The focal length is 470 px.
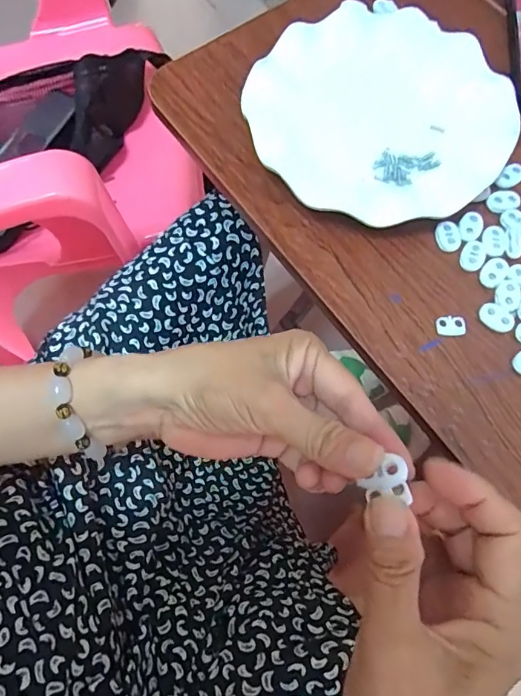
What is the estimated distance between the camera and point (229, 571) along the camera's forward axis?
0.411m

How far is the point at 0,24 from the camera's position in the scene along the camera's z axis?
726mm

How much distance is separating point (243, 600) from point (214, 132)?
1.236ft

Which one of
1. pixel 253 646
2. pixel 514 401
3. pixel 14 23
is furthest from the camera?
pixel 14 23

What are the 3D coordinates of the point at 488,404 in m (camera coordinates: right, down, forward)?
(0.146, 0.036, 0.304)

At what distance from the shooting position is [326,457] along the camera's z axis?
0.211 metres

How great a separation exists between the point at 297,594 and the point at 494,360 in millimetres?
249

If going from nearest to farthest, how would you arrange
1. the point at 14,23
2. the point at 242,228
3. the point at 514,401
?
the point at 514,401
the point at 242,228
the point at 14,23

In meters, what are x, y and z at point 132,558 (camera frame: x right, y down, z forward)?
(-0.103, 0.171, 0.373)

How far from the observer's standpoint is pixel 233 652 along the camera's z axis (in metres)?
0.341

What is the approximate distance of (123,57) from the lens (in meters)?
0.632

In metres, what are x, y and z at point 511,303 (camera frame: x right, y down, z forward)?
(0.166, -0.029, 0.318)

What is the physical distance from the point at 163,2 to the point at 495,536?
1571 mm

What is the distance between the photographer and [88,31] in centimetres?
69.6

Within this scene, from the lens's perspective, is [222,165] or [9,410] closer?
[9,410]

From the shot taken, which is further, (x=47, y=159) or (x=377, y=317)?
(x=47, y=159)

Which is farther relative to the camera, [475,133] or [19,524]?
[475,133]

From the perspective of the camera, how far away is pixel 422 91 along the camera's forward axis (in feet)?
1.229

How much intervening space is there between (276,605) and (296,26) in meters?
0.457

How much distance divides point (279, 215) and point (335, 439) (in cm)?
19.0

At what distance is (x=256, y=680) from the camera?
0.335m

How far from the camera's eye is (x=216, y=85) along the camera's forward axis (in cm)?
37.9

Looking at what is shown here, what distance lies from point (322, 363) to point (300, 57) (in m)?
0.266
